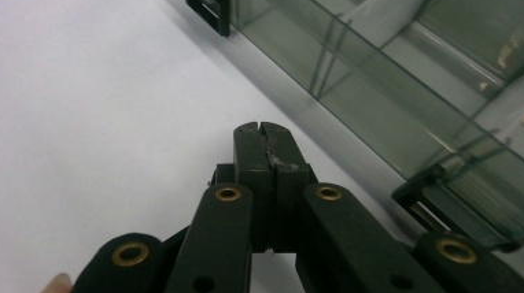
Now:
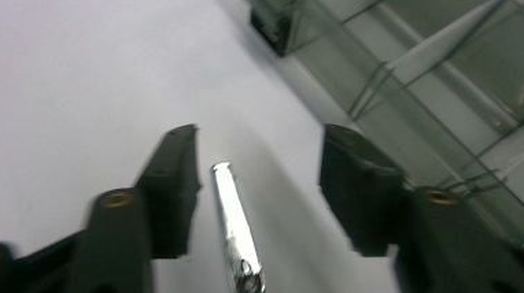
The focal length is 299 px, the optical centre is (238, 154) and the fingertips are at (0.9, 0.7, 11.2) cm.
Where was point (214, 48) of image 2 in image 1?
[149, 34]
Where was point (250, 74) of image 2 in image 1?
[192, 59]
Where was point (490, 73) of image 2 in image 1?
[466, 29]
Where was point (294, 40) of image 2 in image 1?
[237, 14]
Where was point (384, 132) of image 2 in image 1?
[354, 106]
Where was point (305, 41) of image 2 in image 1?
[253, 16]
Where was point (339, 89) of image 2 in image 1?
[293, 62]
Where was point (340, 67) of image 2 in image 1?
[291, 34]
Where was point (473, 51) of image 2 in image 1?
[444, 9]
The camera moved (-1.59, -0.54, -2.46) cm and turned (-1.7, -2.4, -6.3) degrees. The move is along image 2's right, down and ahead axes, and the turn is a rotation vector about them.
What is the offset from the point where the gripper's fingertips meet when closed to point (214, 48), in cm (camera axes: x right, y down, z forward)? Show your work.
In image 1: (149, 34)
Lens distortion: small
Corrected for the turn = (149, 34) rotated by (1.7, 2.4, 6.3) degrees = (176, 17)
Shift in x = 176 - 214 = -38 px
Pixels from centre = 176 - 238 = -62 px
Depth = (focal length * move right - pixels from centre * move ahead) / shift = (299 * (-1.59) - (-62) * (-2.46)) / (-38) = (-475.41 - 152.52) / (-38) = -627.93 / (-38) = 16.5 cm
Right of the camera = (x - centre x) * depth / focal length = (214 - 238) * 16.5 / 299 = -1.3 cm
Down from the camera = (y - centre y) * depth / focal length = (48 - 154) * 16.5 / 299 = -5.8 cm
Offset = (right, down, depth) - fingertips = (-1.3, -5.8, 16.5) - (0.9, 0.7, 11.2) = (-2.2, -6.5, 5.3) cm
Between the fingers? no
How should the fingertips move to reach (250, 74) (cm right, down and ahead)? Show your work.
In image 1: (192, 59)
Lens distortion: small
Corrected for the turn = (192, 59) rotated by (1.7, 2.4, 6.3) degrees = (216, 46)
Shift in x = 216 - 250 = -34 px
Pixels from centre = 216 - 238 = -22 px
Depth = (focal length * move right - pixels from centre * move ahead) / shift = (299 * (-1.59) - (-22) * (-2.46)) / (-34) = (-475.41 - 54.12) / (-34) = -529.53 / (-34) = 15.6 cm
Right of the camera = (x - centre x) * depth / focal length = (250 - 238) * 15.6 / 299 = 0.6 cm
Down from the camera = (y - centre y) * depth / focal length = (74 - 154) * 15.6 / 299 = -4.2 cm
Offset = (right, down, depth) - fingertips = (0.6, -4.2, 15.6) - (0.9, 0.7, 11.2) = (-0.3, -4.9, 4.4) cm
Between the fingers? no
